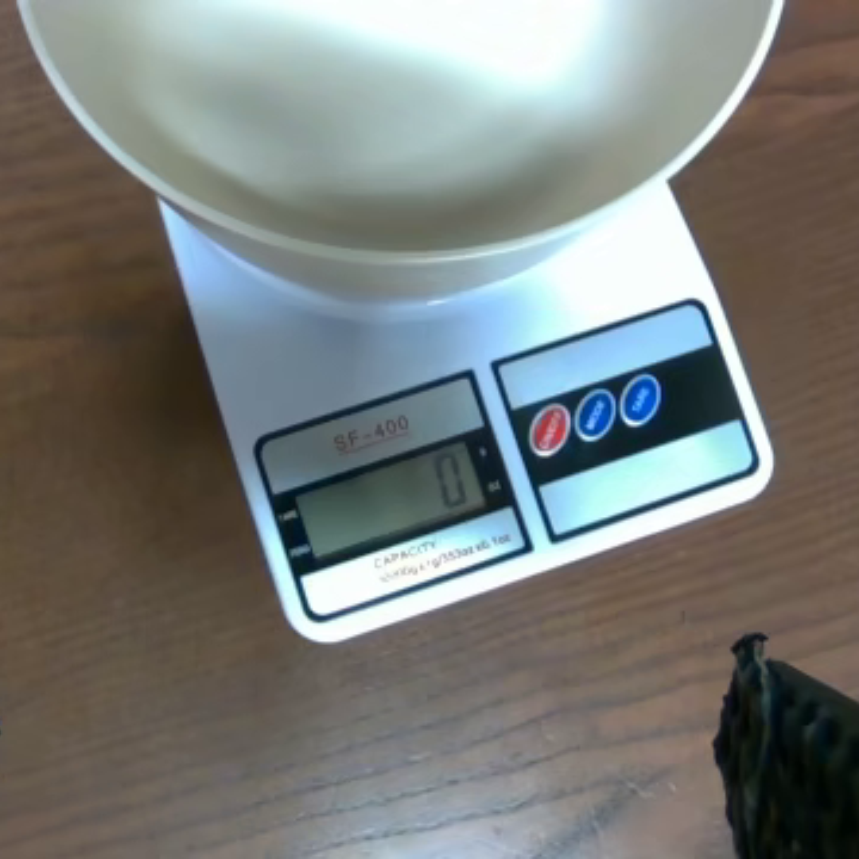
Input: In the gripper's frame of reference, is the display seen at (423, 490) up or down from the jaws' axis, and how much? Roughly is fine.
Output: Down: 4 cm
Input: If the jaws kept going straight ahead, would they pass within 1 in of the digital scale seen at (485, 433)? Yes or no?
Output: No
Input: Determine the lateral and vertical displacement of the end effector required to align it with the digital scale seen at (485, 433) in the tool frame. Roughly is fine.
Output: Right: 4 cm and down: 3 cm
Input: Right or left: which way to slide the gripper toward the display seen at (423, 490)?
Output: Right
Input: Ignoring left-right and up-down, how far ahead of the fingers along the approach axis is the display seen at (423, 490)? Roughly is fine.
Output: 12 cm
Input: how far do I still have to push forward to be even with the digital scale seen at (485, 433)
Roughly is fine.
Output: 13 cm
